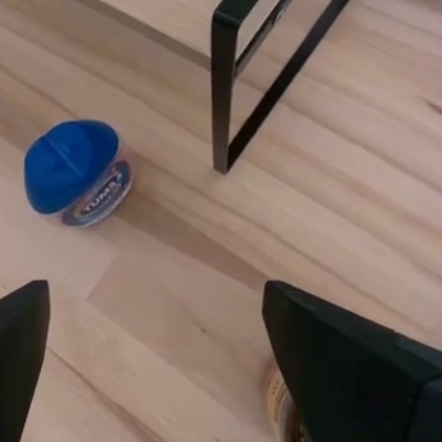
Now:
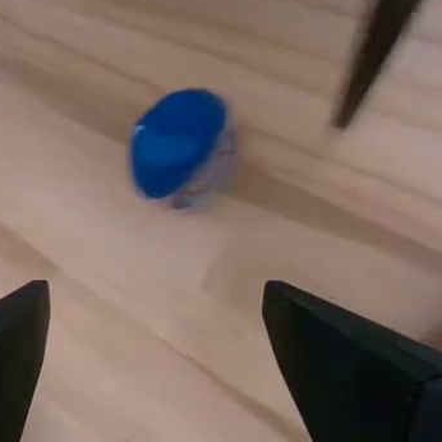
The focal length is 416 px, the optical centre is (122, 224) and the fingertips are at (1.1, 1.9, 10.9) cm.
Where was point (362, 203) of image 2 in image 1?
[231, 239]
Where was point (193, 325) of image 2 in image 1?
[79, 335]
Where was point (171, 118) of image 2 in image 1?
[62, 143]
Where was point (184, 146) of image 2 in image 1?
[70, 170]
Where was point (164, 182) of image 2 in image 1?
[52, 200]
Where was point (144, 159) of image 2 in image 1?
[34, 176]
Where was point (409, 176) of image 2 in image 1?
[271, 221]
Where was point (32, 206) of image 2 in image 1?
out of view
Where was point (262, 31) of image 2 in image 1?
[165, 77]
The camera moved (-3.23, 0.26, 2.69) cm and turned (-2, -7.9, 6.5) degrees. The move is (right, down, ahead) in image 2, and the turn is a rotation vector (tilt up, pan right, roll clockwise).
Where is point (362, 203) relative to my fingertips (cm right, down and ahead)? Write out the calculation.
Same point in image 1: (231, 239)
Lens distortion: small
With the camera's turn undone = (231, 239) rotated by (2, 7.9, -6.5) degrees = (295, 208)
Parallax in x = 295 - 362 = -67 px
Pixels from centre = 295 - 122 = 173 px
Depth = (focal length · move right - pixels from centre · move ahead) / parallax = (416 · (-3.23) - 173 · 2.69) / (-67) = (-1343.68 - 465.37) / (-67) = -1809.05 / (-67) = 27.0 cm
Right of the camera ≈ 15.8 cm
Down from the camera ≈ -1.3 cm
Offset = (right, down, depth) - fingertips = (15.8, -1.3, 27.0) - (1.1, 1.9, 10.9) = (14.7, -3.2, 16.1) cm
Between the fingers? no
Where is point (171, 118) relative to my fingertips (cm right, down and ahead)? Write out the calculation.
Same point in image 1: (62, 143)
Lens distortion: small
With the camera's turn undone = (62, 143) rotated by (2, 7.9, -6.5) degrees = (110, 133)
Parallax in x = 110 - 171 = -61 px
Pixels from centre = 110 - 122 = -12 px
Depth = (focal length · move right - pixels from centre · move ahead) / parallax = (416 · (-3.23) - (-12) · 2.69) / (-61) = (-1343.68 - (-32.28)) / (-61) = -1311.4 / (-61) = 21.5 cm
Right of the camera = (x - centre x) · depth / focal length = (171 - 122) · 21.5 / 416 = 2.5 cm
Down from the camera = (y - centre y) · depth / focal length = (118 - 224) · 21.5 / 416 = -5.5 cm
Offset = (right, down, depth) - fingertips = (2.5, -5.5, 21.5) - (1.1, 1.9, 10.9) = (1.4, -7.4, 10.6) cm
Between the fingers? no
